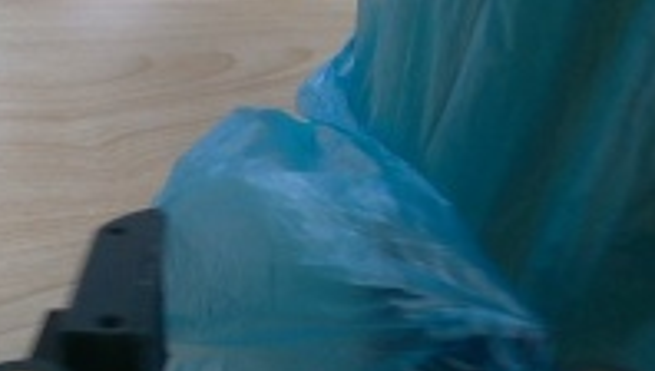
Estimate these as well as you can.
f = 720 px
What is the depth value of the blue bag near (x=332, y=366) in m? Number only. 0.082
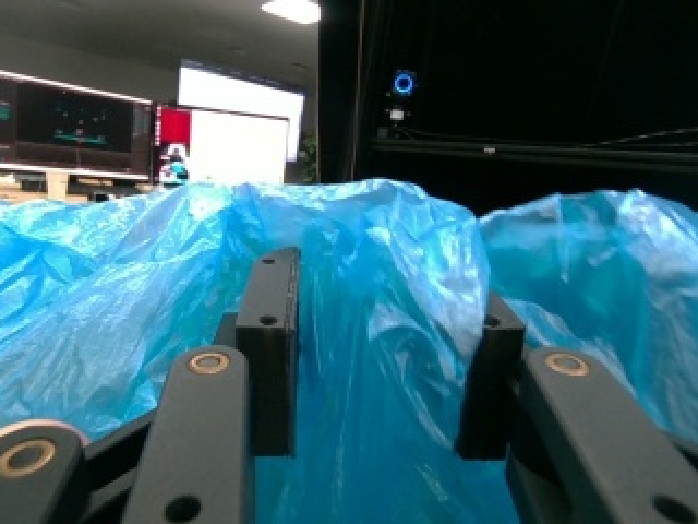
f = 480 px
What is the depth value of the surface at (x=275, y=79) in m? Number only. 5.268
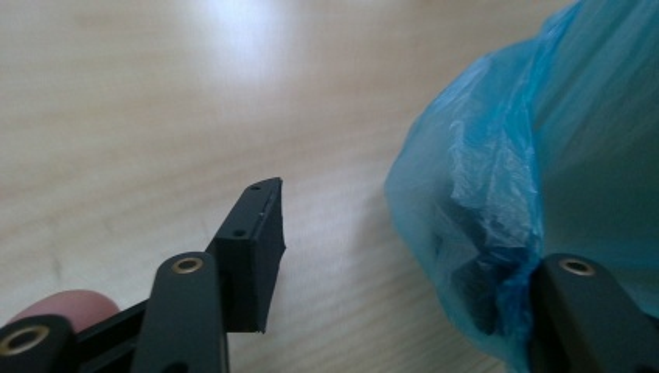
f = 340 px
What is the depth value of the surface at (x=274, y=64) in m? Number only. 0.182
